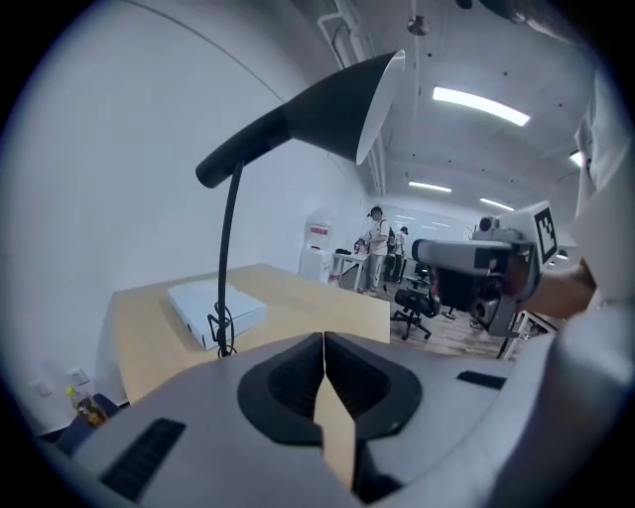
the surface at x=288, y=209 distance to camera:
1.394 m.
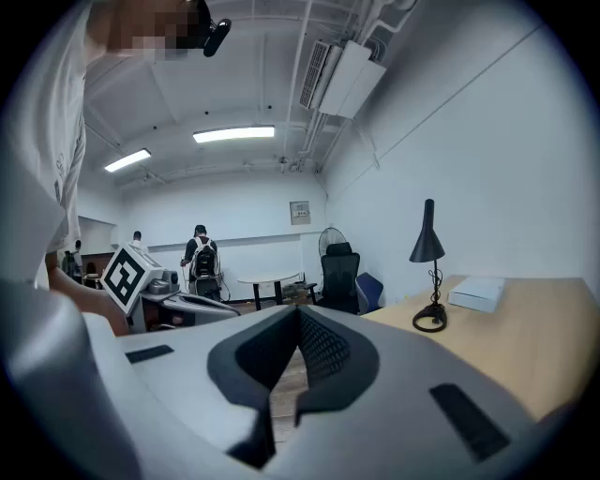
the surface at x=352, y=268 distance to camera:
1.714 m.
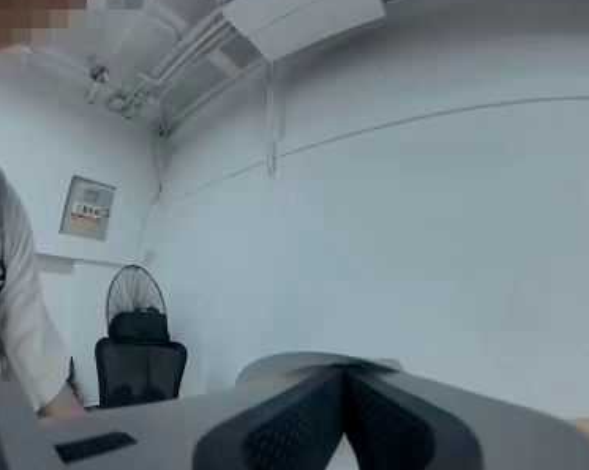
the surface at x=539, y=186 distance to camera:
0.632 m.
